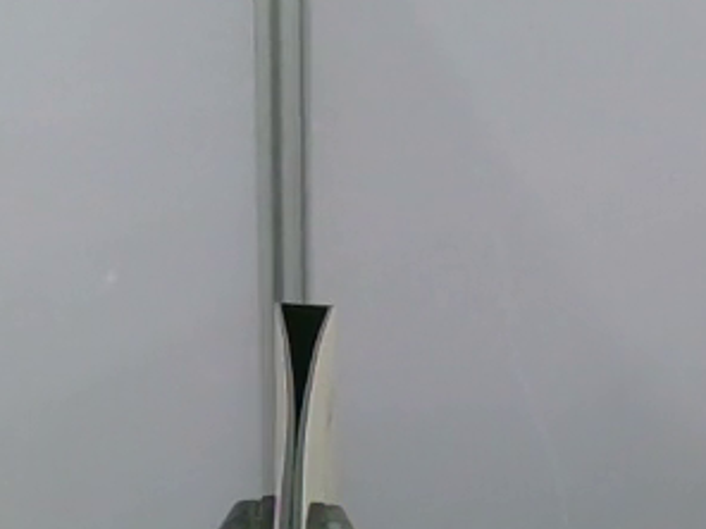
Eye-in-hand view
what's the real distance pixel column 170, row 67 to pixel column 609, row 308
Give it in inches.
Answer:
~13.1 inches
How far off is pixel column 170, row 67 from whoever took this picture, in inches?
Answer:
~25.1 inches
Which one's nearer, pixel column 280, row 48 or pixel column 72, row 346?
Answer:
pixel column 72, row 346
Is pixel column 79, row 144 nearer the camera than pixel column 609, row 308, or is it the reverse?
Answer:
pixel column 79, row 144
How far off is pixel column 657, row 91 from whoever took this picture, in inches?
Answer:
~27.1 inches
